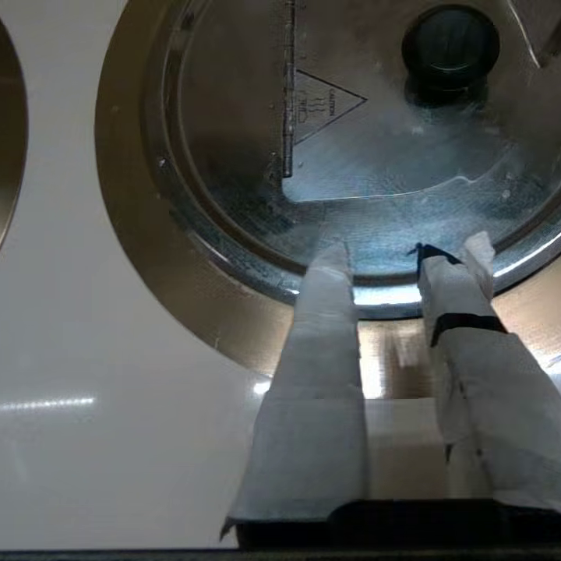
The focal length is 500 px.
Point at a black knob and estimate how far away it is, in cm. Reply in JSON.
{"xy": [453, 37], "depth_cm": 22.3}
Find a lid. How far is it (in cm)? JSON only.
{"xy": [393, 125], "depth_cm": 23.7}
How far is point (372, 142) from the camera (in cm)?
23.7
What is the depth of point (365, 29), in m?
0.247
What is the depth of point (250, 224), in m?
0.236
